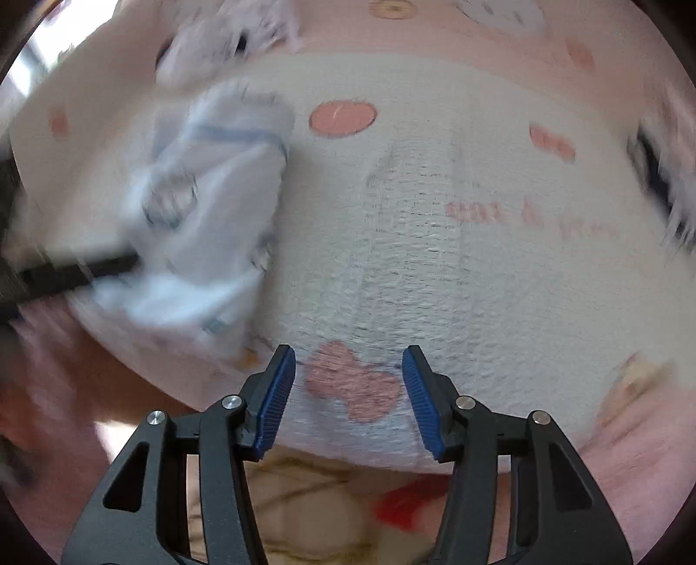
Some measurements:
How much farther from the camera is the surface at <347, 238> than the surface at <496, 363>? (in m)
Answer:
0.038
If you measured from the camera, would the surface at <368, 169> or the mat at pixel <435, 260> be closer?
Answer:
mat at pixel <435, 260>
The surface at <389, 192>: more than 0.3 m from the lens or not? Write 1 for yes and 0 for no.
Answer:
0
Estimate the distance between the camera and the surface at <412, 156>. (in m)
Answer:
0.200
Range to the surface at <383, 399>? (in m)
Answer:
0.145
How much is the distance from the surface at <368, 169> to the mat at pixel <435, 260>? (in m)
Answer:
0.093
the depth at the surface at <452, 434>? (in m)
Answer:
0.070
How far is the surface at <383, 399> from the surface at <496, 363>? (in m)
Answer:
0.073
